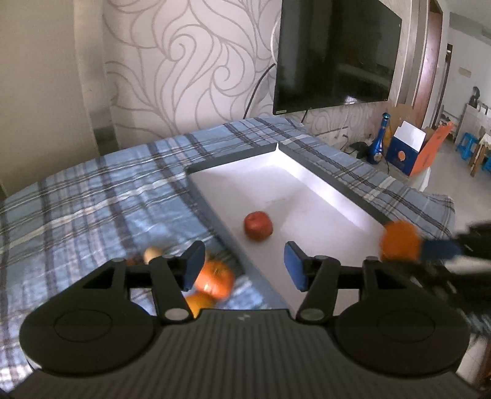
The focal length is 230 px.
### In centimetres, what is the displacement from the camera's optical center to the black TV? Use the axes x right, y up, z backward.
33.5, 51.7, -65.9

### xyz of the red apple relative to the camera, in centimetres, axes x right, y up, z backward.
1.5, -3.5, -25.2

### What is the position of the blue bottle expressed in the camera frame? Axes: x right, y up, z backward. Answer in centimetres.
74.0, 24.1, -113.2

